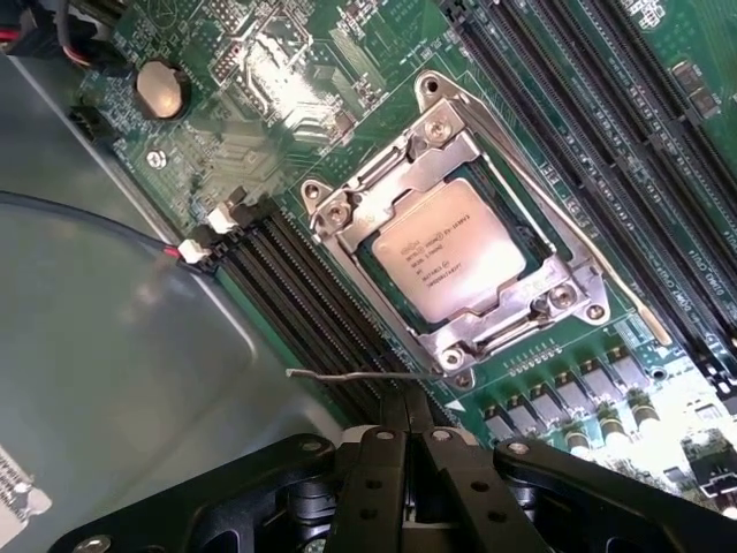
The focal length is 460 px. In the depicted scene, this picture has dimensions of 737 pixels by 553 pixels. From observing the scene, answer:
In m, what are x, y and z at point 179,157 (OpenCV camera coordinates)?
(-0.077, -0.051, 0.185)

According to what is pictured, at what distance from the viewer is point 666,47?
12.5cm

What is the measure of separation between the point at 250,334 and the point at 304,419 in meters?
0.045

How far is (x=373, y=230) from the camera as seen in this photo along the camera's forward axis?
6.41 inches

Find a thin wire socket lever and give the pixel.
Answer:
[347, 376]

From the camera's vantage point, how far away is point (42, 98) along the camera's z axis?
0.183 meters

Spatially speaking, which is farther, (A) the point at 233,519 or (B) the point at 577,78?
(B) the point at 577,78

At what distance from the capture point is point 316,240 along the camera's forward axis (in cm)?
17.3

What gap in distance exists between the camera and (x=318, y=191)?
0.566ft

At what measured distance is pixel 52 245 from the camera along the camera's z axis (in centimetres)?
15.3

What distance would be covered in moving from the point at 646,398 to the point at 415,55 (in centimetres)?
14.4

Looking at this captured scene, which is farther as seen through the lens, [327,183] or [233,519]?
[327,183]

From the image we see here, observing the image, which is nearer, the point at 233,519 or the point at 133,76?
the point at 233,519

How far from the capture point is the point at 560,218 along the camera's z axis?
14.8 cm

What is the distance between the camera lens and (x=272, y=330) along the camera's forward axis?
200 millimetres

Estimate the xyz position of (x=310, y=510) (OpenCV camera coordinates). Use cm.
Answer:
(-1.3, 5.1, 10.1)

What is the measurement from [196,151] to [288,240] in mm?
52

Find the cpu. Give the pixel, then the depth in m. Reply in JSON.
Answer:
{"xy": [453, 250], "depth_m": 0.156}

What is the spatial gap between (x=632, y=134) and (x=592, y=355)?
7.7 cm
